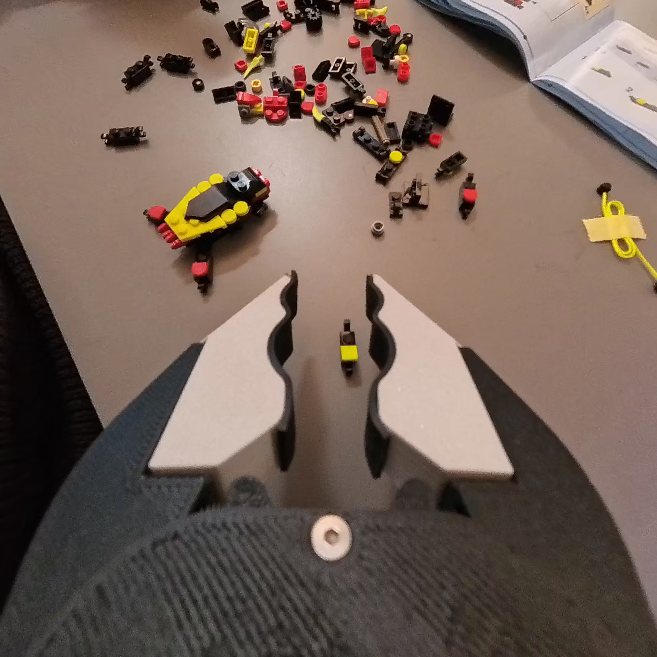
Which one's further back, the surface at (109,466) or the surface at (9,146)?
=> the surface at (9,146)
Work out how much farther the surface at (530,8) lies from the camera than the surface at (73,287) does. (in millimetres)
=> ~30 mm
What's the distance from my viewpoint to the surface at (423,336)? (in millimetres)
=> ~96 mm
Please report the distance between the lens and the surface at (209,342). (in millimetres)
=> ~95 mm
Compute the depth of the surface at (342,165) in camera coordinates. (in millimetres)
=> ~210 mm
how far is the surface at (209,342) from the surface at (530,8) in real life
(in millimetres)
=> ~317 mm
